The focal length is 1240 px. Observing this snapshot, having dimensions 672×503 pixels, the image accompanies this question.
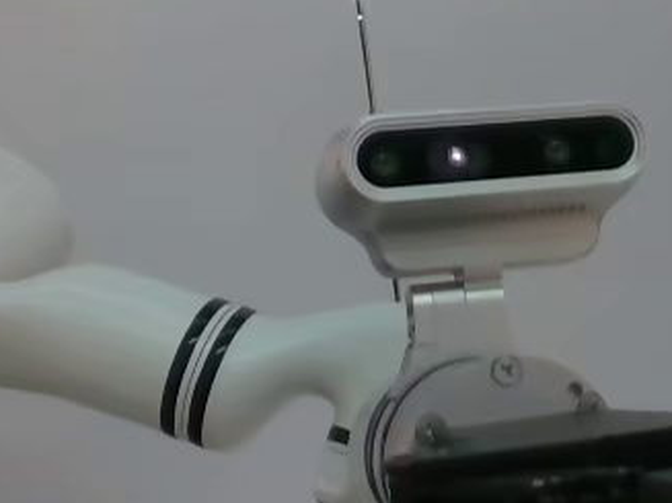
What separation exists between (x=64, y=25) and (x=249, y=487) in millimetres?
348

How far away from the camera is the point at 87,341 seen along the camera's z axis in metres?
0.478

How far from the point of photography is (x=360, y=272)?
904 millimetres

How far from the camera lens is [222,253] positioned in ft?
2.943

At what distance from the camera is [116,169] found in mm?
890

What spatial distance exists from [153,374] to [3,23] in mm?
477

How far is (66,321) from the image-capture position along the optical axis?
1.572 feet

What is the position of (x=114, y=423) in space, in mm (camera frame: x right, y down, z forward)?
(-153, 121, 894)

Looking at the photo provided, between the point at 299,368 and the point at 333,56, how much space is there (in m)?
0.455

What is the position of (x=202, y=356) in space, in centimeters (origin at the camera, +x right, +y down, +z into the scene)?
(-5.0, 4.0, 47.8)

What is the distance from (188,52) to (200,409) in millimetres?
460

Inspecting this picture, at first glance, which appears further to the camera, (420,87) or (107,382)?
(420,87)

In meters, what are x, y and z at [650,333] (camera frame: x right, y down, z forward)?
(0.236, 0.062, 0.919)

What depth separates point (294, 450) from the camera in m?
0.905

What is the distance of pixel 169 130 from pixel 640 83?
0.344 metres

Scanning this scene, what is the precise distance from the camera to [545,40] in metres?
0.900

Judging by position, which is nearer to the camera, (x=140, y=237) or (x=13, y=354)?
(x=13, y=354)

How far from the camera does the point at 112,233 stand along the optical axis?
891 millimetres

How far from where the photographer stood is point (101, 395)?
0.483 metres

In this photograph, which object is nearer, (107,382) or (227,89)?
(107,382)

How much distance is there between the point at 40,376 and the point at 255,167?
43.0 centimetres
